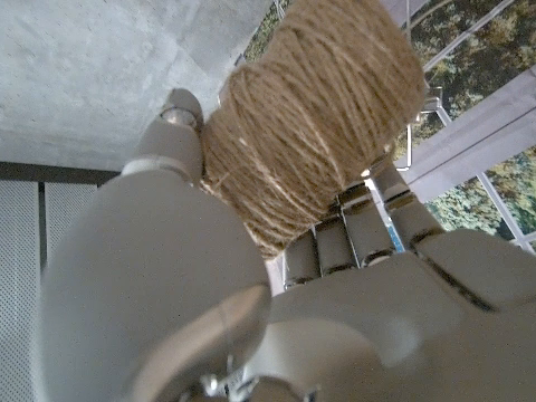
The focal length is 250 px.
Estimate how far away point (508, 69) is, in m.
0.41
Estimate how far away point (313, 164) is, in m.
0.09
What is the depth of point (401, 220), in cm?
10.4
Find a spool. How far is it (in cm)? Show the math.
Location: (316, 106)
Edge pixels: (254, 60), (362, 171)
Size in the image = sqrt((362 - 254)**2 + (171 - 60)**2) = 155 px
Real size ~ 5.5 cm
Depth = focal length * real size / size in the image = 250 * 5.5 / 155 = 8.9 cm
